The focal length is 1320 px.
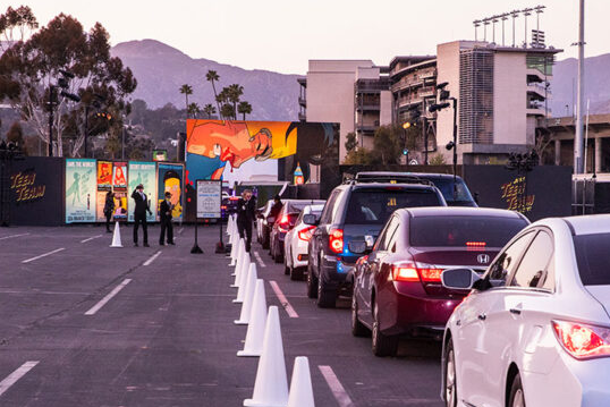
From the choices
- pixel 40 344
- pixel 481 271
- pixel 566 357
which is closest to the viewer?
pixel 566 357

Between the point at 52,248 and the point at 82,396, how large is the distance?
28957mm

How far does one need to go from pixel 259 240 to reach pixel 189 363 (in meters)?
36.5

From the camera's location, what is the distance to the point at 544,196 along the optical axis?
165ft

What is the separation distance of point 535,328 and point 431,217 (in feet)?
23.5

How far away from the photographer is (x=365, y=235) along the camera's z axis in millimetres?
19010

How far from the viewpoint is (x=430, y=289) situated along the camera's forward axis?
13.6 m

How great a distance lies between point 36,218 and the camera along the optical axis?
6386cm

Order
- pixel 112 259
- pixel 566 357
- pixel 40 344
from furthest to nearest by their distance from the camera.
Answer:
pixel 112 259 → pixel 40 344 → pixel 566 357

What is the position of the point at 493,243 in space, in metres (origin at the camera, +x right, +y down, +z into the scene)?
(2.02, 0.42, 14.03)

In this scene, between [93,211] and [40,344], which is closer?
[40,344]

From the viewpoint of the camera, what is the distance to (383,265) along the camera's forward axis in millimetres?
14396

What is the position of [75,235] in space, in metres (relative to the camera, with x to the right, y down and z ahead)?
(-8.93, 1.25, 51.74)

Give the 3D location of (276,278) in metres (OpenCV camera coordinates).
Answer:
(-0.63, 1.63, 28.73)

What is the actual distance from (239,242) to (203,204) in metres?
15.6

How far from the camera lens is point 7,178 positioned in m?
62.4

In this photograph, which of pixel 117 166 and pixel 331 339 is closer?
pixel 331 339

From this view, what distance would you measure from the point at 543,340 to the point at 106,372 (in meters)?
6.63

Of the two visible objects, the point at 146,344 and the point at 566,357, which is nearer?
the point at 566,357

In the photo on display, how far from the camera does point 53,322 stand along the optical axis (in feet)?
59.0

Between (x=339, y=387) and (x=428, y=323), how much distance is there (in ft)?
5.97

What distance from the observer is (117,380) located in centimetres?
1248

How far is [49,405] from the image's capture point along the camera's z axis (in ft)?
35.9
